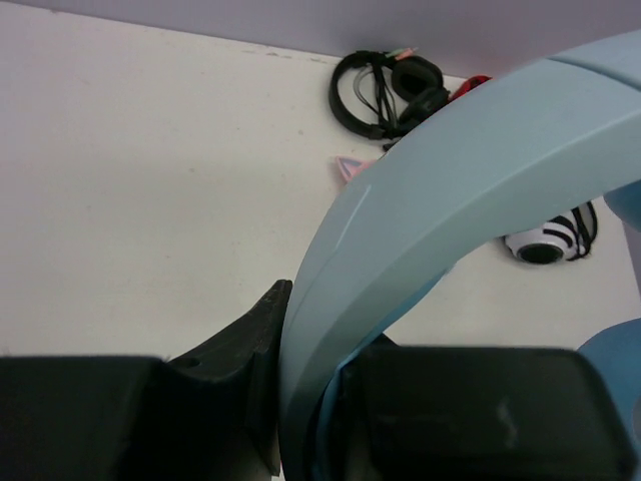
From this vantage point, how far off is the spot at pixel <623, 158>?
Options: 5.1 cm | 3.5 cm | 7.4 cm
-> 5.1 cm
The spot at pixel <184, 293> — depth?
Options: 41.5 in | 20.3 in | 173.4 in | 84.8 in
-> 20.3 in
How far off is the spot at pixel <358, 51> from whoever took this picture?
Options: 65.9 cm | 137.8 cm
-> 65.9 cm
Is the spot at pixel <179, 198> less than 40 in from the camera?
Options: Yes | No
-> Yes
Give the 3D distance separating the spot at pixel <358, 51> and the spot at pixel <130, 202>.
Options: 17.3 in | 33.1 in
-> 17.3 in
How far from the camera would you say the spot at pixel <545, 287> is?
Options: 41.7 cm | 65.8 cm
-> 65.8 cm
